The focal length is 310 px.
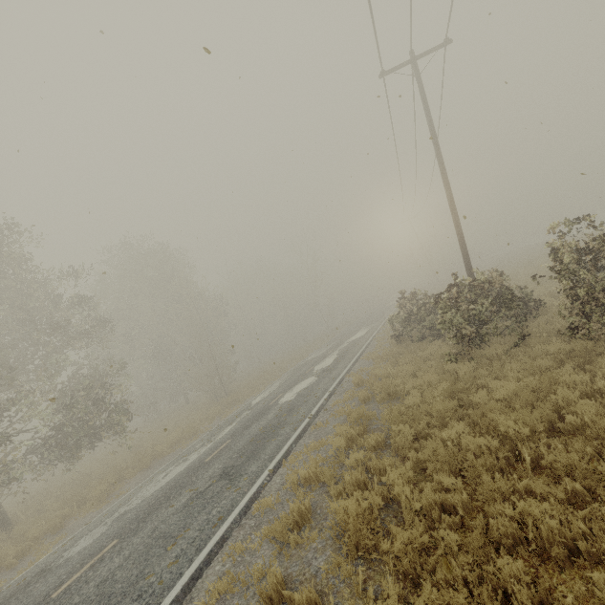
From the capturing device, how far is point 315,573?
4569 millimetres

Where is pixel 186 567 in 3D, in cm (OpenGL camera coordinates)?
(-219, -503, -576)

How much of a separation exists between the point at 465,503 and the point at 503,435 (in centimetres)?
164

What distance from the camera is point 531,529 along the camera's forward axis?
3.78 meters

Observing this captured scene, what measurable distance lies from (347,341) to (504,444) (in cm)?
2161

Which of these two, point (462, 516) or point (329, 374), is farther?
point (329, 374)

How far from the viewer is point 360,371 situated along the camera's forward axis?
1539 cm

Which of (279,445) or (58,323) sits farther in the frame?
(58,323)

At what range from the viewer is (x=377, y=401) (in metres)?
10.2

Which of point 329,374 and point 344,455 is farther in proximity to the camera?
point 329,374

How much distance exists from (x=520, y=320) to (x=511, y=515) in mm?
7862

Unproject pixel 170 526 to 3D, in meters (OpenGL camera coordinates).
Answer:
(-3.23, -5.50, -7.46)

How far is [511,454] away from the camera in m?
5.02

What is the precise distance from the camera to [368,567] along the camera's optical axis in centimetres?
435

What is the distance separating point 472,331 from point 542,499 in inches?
225

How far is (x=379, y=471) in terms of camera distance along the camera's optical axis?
6150mm

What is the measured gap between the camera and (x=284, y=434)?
10.6 meters

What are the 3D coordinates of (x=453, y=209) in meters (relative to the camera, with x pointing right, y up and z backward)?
(6.38, 3.88, -12.93)

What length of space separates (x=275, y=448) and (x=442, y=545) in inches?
255

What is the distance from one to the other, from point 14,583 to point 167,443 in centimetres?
866

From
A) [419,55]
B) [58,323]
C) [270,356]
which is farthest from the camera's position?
[270,356]

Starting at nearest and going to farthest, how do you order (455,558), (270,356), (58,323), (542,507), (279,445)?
1. (542,507)
2. (455,558)
3. (279,445)
4. (58,323)
5. (270,356)

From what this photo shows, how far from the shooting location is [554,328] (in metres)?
9.41
